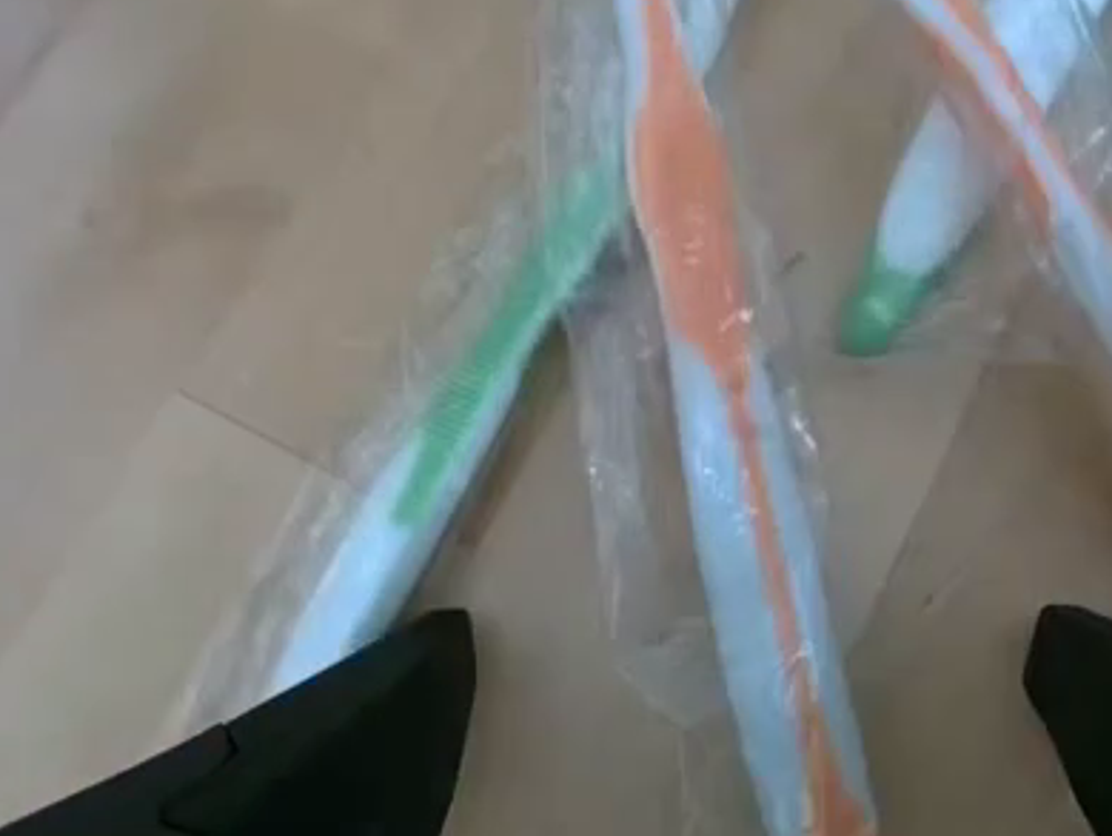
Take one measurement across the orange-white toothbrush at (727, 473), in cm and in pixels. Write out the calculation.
Actual span ≈ 1.3 cm
Edges: (687, 482), (793, 461)
Span in the image = √((793 − 687)² + (482 − 461)²) = 108 px
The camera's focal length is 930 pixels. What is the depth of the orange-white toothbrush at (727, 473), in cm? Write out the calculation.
Depth = focal length × actual span ÷ span in the image = 930 × 1.3 ÷ 108 = 11.2 cm
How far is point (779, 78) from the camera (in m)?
0.121
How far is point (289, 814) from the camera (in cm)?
6.6
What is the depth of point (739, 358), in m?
0.107
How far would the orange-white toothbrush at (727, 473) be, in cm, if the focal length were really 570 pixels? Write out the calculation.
Depth = focal length × actual span ÷ span in the image = 570 × 1.3 ÷ 108 = 6.9 cm
